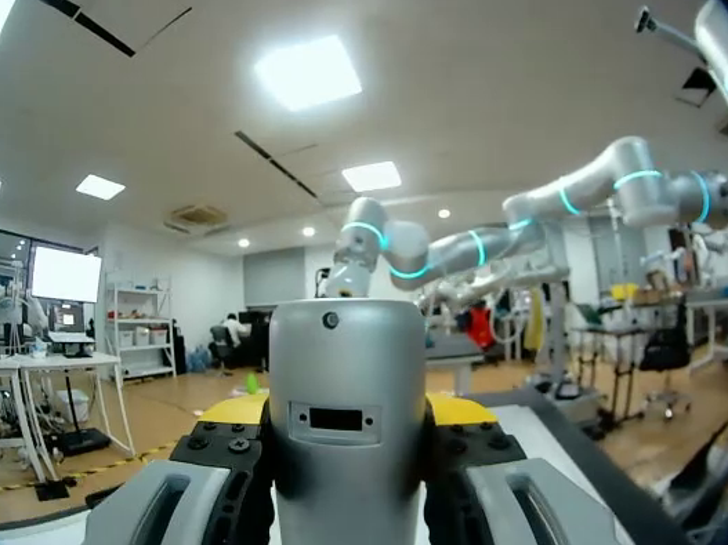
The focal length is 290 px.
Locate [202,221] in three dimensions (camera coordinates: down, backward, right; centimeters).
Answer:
(-81.9, -413.3, -257.9)

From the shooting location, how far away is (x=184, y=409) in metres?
2.480

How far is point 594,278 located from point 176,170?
6.714 metres

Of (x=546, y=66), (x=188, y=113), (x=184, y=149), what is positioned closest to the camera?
(x=546, y=66)

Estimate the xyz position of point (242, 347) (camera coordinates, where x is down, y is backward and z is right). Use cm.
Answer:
(136.5, -488.6, -219.9)

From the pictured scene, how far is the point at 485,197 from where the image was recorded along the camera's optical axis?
400.5cm

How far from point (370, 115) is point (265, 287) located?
4070mm

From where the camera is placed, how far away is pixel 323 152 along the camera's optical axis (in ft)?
9.168

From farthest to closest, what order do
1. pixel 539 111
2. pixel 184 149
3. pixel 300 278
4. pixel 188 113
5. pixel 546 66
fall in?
1. pixel 300 278
2. pixel 184 149
3. pixel 539 111
4. pixel 188 113
5. pixel 546 66

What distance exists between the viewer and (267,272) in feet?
18.001

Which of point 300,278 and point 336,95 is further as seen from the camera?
point 300,278

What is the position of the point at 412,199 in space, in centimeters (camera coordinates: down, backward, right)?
(-103.4, -402.3, 68.8)

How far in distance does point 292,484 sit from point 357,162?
325.2 centimetres

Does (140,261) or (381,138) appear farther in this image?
(140,261)

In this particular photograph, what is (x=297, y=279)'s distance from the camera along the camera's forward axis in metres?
5.329

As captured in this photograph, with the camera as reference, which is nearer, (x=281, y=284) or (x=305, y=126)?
(x=305, y=126)

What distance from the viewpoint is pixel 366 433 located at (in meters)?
0.071

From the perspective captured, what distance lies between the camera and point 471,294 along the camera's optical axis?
5.180 feet

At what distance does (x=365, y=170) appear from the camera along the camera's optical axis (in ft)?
10.617

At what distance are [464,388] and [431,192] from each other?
297.9 cm

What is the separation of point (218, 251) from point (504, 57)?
221.60 inches

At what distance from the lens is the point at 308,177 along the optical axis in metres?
3.292

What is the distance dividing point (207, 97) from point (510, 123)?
8.799ft
